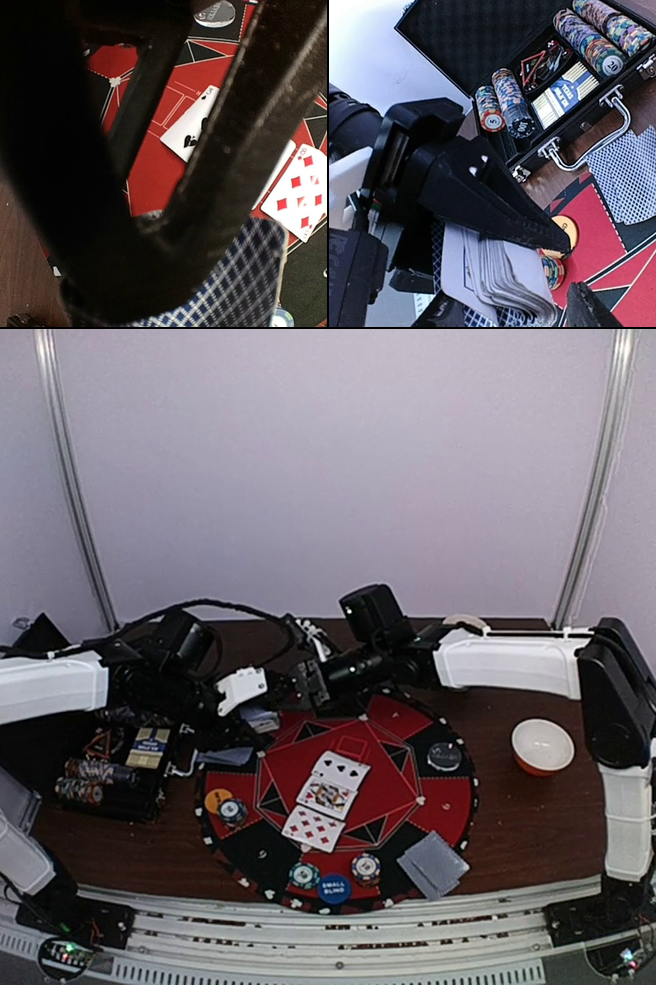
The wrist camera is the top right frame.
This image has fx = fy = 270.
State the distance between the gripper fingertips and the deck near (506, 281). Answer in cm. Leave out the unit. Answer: 0.7
